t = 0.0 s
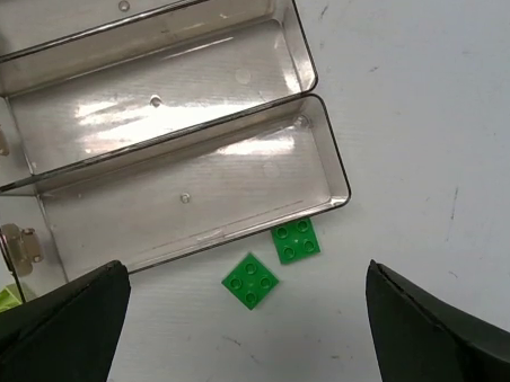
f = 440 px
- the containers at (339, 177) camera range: 35.2 cm
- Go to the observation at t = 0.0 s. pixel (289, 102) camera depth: 32.9 cm
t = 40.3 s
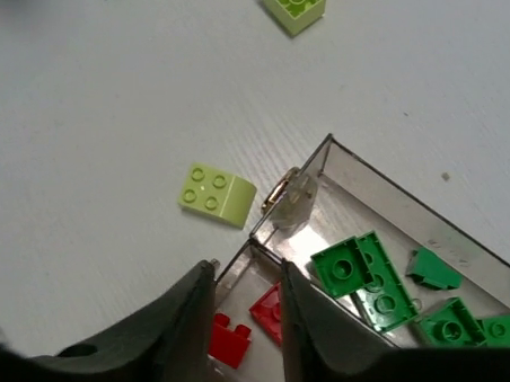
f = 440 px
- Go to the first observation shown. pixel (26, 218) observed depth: 31.9 cm
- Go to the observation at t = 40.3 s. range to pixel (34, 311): 30.9 cm
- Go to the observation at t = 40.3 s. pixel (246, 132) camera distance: 33.8 cm
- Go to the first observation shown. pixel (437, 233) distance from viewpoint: 35.4 cm
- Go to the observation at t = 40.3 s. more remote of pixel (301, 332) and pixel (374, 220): pixel (374, 220)
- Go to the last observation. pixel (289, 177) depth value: 28.3 cm
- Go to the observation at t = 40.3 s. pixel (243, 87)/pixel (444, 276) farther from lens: pixel (243, 87)
